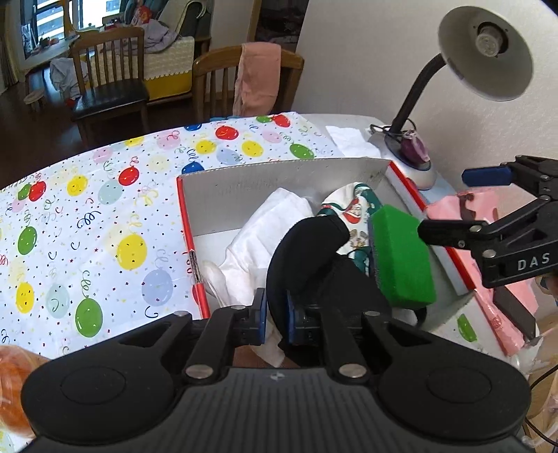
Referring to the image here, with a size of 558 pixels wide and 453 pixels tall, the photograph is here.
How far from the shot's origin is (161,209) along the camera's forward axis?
338 mm

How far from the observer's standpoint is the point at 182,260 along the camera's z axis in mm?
303

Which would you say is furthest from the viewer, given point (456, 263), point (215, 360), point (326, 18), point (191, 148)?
point (326, 18)

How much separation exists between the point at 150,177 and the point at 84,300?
0.688ft

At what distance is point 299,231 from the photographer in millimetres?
172

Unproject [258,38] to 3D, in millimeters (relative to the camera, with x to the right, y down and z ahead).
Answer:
(-211, -2291, 2473)

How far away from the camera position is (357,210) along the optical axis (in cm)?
27.7

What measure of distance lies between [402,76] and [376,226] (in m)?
0.578

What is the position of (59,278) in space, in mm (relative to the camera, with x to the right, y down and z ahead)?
(-278, 59, 246)

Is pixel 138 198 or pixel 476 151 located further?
pixel 476 151

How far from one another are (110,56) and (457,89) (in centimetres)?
168.2

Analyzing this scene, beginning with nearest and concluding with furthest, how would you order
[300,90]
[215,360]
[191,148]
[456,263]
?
[215,360], [456,263], [191,148], [300,90]

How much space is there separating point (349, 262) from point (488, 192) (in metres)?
0.507

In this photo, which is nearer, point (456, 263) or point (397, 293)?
point (397, 293)

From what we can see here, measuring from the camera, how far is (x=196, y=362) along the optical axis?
62mm

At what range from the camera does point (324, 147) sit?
48.9 centimetres

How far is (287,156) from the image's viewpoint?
1.484 ft

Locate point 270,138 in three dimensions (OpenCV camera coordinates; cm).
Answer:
(-1.0, -17.9, 47.7)

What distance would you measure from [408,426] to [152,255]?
1.038 ft

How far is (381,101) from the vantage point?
670 mm

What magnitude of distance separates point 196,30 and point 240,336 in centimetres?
196.1

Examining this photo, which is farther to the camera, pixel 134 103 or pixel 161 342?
pixel 134 103

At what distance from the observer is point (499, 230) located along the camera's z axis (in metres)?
0.103
